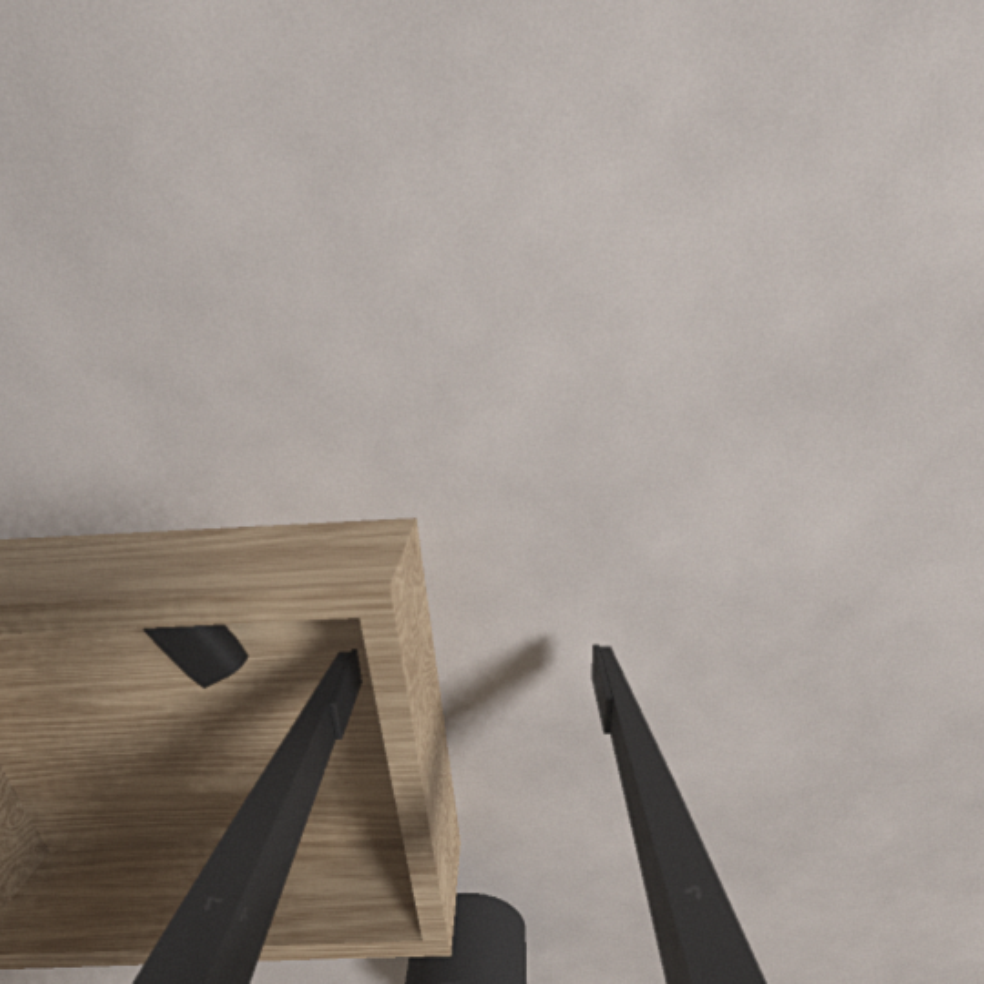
**In this wrist-cam shot, is the USB stick on the left or the right side of the fingers?**
Easy: left.

**How far is the surface at (948, 379) displaced sideways from the gripper fingers?**
Something like 0.121 meters right.

**How much left-right adjustment before the fingers are lined up with the tray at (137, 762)?**
It comes to 0.117 meters left.

**I'm the arm. In my wrist camera, how far is the surface at (399, 124) above or below where I'm pointing?**
Jog 0.130 meters up.

**How much further along its pointing direction must the tool tip go to reach the level of the tray?**
0.016 meters more.

**In this wrist-cam shot, is the surface at (399, 124) on the left or the right side of the fingers?**
Left, that's it.

